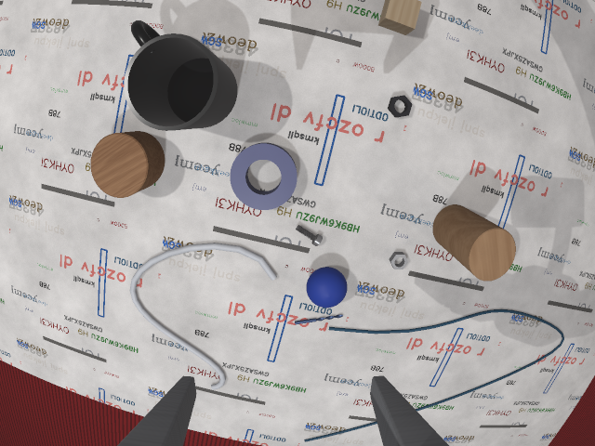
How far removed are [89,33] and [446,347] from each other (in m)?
0.523

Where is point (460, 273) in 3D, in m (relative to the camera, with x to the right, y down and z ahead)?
(0.177, 0.055, 0.383)

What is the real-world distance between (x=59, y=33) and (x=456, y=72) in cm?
40.7

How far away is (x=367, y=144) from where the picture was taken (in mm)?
347

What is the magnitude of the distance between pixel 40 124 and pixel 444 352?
527mm

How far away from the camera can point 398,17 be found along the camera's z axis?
289mm

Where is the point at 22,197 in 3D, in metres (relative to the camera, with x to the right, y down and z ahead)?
(-0.313, -0.030, 0.352)

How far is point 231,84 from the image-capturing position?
29.9 centimetres

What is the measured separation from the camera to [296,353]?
0.405 metres

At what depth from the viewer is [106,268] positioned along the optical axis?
37.5cm

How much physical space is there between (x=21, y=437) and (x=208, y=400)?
2172 mm

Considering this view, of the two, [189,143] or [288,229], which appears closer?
[189,143]

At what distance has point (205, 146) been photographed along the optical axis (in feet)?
1.130

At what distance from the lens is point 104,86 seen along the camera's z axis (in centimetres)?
32.6

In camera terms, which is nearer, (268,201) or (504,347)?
(268,201)

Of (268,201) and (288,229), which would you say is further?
(288,229)

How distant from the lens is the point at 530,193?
1.185 ft

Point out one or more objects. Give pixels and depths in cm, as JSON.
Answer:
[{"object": "bolt", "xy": [310, 236], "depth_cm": 36.1}, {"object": "ball", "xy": [326, 287], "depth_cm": 34.2}, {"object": "mug", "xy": [177, 82], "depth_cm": 32.4}, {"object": "cylinder", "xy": [474, 242], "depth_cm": 28.1}, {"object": "nut", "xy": [402, 263], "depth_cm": 37.4}]
